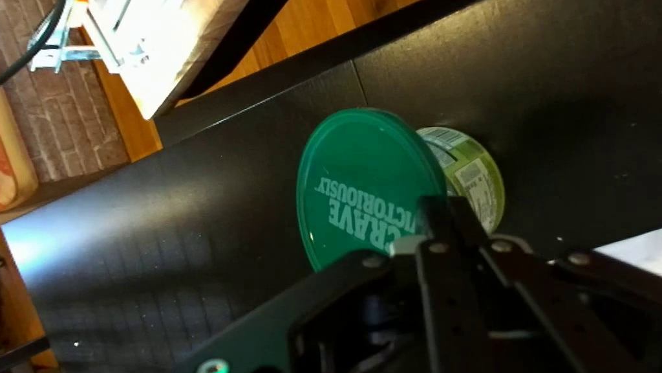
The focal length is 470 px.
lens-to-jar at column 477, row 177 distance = 10.4 inches
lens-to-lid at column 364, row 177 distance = 7.7 inches
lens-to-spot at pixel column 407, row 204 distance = 7.2 inches
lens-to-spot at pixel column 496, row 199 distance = 10.9 inches
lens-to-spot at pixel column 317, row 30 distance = 50.5 inches
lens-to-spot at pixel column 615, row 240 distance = 10.1 inches
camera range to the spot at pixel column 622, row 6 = 8.7 inches
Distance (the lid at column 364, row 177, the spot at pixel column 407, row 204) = 0.9 inches
